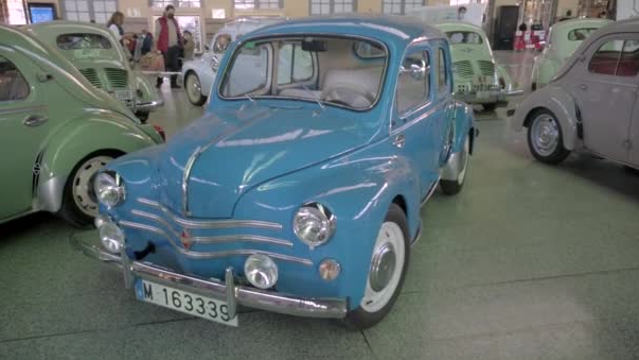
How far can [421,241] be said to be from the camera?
368 centimetres

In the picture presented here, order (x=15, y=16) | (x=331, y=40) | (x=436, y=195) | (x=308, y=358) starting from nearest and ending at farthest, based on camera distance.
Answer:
(x=308, y=358) → (x=331, y=40) → (x=436, y=195) → (x=15, y=16)

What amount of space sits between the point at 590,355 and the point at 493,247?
3.97 feet

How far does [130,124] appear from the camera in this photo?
13.1 feet

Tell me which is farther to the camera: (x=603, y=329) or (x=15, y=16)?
(x=15, y=16)

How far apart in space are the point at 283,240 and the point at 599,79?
4.26m

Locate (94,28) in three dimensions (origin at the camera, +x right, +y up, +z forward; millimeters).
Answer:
(-3385, 2283, 7244)

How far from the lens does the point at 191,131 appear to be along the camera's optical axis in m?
2.77

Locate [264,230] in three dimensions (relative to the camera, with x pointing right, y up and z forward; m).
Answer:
(-0.25, -0.23, 2.18)

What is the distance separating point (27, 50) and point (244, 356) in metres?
2.74

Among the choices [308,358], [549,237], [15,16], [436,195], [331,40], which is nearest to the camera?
[308,358]

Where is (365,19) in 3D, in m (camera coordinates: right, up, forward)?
(0.30, 1.06, 3.19)

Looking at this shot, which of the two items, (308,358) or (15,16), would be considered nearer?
(308,358)

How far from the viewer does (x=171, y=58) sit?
12.3 metres

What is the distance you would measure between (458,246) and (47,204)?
119 inches

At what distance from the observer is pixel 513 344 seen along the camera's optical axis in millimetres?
2508

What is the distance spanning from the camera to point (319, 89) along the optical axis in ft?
10.5

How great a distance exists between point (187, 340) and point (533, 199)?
138 inches

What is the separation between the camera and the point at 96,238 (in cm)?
361

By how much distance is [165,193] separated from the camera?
7.90 ft

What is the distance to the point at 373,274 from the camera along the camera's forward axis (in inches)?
95.5

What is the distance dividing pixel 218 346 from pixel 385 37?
2036mm

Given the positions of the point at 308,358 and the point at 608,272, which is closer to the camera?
the point at 308,358
